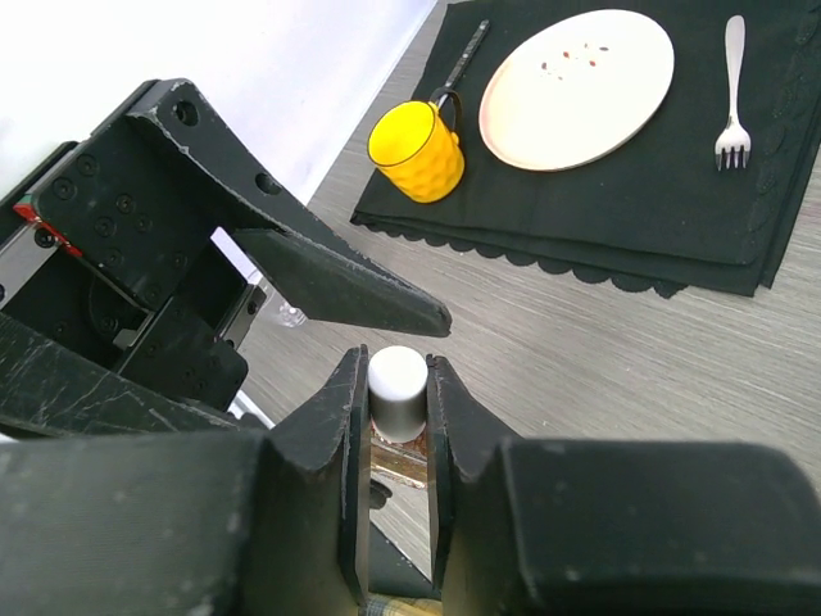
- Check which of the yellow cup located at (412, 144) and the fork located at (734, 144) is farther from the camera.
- The yellow cup is further away.
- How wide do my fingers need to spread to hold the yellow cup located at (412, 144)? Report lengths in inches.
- 3.9 in
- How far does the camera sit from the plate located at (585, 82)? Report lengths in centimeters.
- Depth: 54.5 cm.
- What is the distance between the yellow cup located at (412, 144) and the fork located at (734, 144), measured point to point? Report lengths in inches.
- Looks like 12.2 in.
